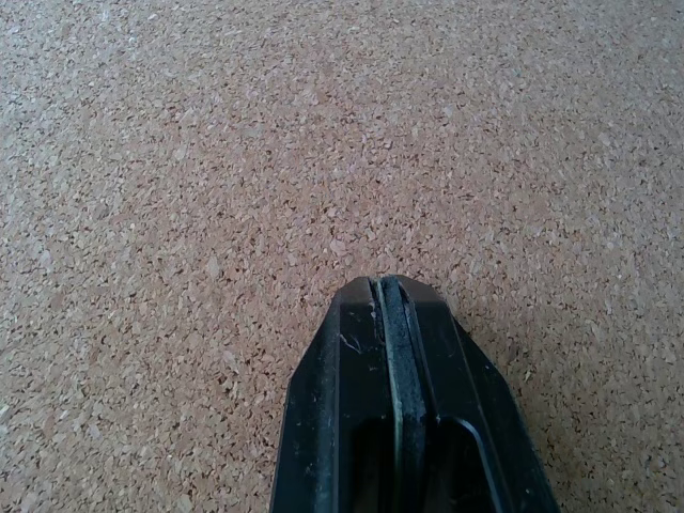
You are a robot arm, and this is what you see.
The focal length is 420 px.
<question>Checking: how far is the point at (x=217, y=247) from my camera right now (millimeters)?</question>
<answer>112</answer>
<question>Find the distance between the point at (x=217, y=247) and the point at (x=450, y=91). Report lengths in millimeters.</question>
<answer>87</answer>
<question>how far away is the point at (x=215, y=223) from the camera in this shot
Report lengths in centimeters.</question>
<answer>11.5</answer>
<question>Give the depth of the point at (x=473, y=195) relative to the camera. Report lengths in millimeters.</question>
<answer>119</answer>
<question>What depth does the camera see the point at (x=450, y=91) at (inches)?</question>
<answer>5.3</answer>
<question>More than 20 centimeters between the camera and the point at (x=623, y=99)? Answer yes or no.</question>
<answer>No.</answer>
